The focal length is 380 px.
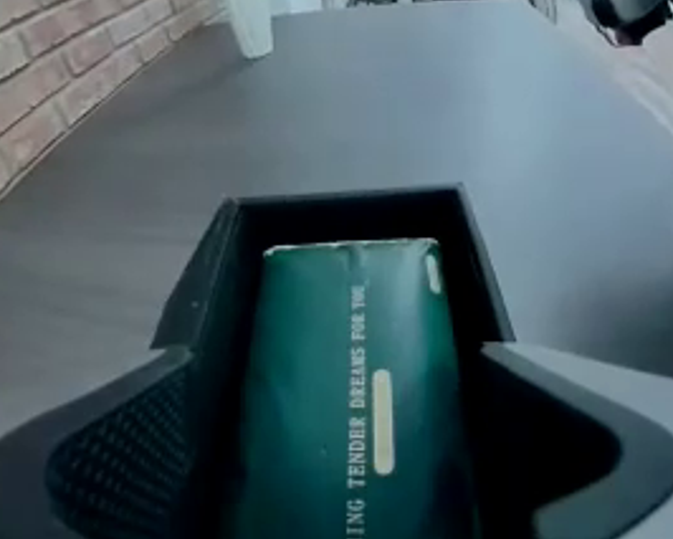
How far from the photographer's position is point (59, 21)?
0.414m

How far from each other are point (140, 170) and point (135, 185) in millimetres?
29

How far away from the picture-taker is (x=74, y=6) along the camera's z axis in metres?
0.432

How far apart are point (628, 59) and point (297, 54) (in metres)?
3.152

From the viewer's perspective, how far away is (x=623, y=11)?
15.8 centimetres

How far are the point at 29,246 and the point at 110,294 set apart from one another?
0.465 feet

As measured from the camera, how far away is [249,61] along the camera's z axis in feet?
1.876

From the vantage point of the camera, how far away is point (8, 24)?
0.336m

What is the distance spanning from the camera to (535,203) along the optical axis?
29.6cm

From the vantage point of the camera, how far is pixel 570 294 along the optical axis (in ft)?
0.784

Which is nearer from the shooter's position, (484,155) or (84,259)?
(84,259)

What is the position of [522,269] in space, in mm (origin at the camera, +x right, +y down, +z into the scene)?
(130, 4, 258)

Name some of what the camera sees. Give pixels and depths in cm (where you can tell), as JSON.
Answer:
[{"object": "container", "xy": [355, 216], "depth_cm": 20.0}, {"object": "packet", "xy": [365, 393]}]

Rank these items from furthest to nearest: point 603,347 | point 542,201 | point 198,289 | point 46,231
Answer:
1. point 46,231
2. point 542,201
3. point 603,347
4. point 198,289

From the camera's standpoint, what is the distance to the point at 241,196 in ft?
1.130

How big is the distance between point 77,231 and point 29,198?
0.130 meters

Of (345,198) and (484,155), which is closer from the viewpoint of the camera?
(345,198)

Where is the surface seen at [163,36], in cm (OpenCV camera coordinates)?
(-37.4, -47.8, 66.1)
